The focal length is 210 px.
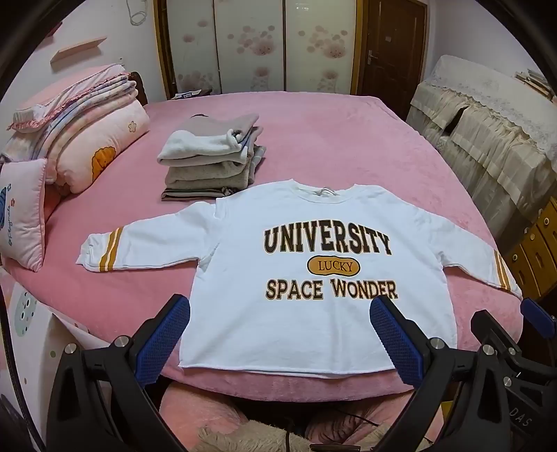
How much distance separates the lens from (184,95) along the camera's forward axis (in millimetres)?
1635

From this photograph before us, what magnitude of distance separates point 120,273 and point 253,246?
31.4 centimetres

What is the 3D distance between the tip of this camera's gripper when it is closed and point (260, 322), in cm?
22.0

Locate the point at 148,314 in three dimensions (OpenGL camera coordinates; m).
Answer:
(-0.239, -0.146, -0.326)

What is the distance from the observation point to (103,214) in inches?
20.24

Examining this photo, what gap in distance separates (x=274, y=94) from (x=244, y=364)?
5.287ft

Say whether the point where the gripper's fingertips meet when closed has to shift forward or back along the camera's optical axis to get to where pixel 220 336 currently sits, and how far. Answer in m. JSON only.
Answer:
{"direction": "forward", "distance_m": 0.178}

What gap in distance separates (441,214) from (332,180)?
335 millimetres

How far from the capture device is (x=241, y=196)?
51.3 centimetres

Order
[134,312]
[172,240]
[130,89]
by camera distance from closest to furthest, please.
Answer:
[134,312] → [172,240] → [130,89]

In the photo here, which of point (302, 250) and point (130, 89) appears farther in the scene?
point (130, 89)

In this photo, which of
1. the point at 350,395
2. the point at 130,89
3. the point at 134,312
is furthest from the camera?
the point at 130,89

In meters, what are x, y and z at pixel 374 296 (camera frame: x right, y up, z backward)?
(0.170, -0.106, -0.341)

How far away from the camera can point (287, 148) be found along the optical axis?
701mm

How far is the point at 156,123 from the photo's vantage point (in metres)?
1.082

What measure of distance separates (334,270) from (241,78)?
235.1cm

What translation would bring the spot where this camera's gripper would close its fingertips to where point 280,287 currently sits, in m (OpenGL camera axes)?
(0.005, -0.054, -0.230)

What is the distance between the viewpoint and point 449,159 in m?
1.044

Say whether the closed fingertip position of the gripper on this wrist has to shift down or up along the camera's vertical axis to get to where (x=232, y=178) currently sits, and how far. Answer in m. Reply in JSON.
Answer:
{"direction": "up", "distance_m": 0.180}

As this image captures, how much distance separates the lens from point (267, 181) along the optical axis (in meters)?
0.572

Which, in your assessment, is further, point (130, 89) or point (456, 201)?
point (130, 89)

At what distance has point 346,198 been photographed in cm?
51.1

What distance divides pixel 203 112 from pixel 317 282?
4.113ft

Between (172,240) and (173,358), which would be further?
(172,240)

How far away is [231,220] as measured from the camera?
462 mm

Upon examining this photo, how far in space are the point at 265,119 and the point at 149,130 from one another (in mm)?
717

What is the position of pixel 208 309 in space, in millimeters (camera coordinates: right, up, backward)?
(-117, -125, -338)
